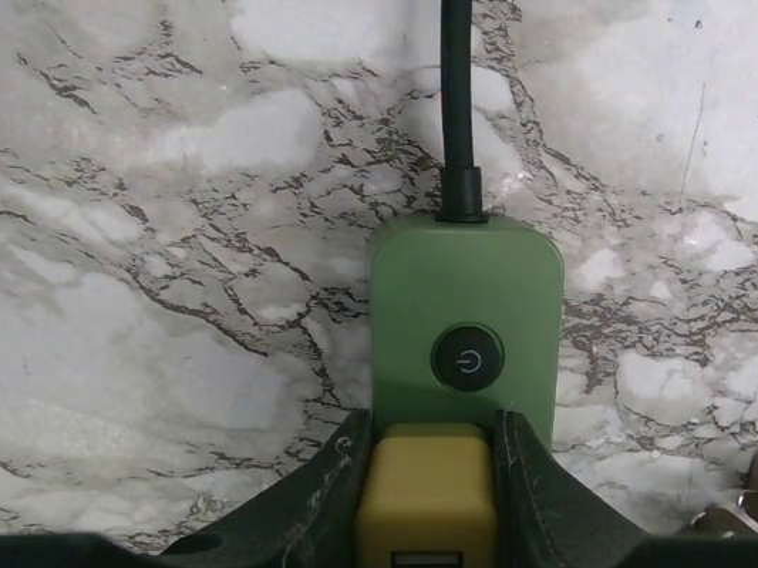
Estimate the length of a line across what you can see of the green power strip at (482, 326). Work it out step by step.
Physical size ≈ 4.6 cm
Endpoints: (370, 318), (560, 333)
Apparent size = √((560 - 370)² + (333 - 318)²) = 191 px
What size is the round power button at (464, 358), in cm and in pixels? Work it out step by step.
Physical size ≈ 1.7 cm
Endpoints: (433, 358), (502, 358)
Apparent size = 502 - 433 = 69 px
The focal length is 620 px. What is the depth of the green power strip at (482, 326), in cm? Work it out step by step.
Depth = focal length · physical size / apparent size = 620 · 4.6 / 191 = 14.9 cm
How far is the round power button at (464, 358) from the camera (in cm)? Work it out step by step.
Depth = focal length · physical size / apparent size = 620 · 1.7 / 69 = 15.3 cm
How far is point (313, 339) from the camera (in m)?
0.166
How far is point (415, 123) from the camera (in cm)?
15.8
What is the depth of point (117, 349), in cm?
15.3
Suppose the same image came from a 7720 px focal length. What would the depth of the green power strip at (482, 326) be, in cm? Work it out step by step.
Depth = focal length · physical size / apparent size = 7720 · 4.6 / 191 = 185.9 cm
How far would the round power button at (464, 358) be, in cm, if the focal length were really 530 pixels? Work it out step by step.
Depth = focal length · physical size / apparent size = 530 · 1.7 / 69 = 13.1 cm
